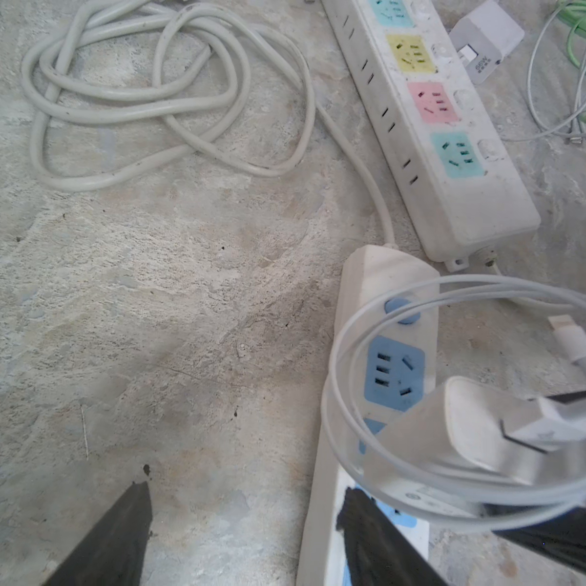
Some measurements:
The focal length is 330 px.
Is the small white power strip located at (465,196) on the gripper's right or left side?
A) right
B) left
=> A) right
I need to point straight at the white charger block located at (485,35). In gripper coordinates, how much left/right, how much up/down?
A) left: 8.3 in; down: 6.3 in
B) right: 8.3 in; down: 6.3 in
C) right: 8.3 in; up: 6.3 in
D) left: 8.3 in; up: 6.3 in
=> C) right: 8.3 in; up: 6.3 in
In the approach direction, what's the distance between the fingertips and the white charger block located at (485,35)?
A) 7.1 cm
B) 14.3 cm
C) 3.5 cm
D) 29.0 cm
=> D) 29.0 cm
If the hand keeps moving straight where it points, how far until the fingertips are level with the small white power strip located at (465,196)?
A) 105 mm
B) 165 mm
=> B) 165 mm
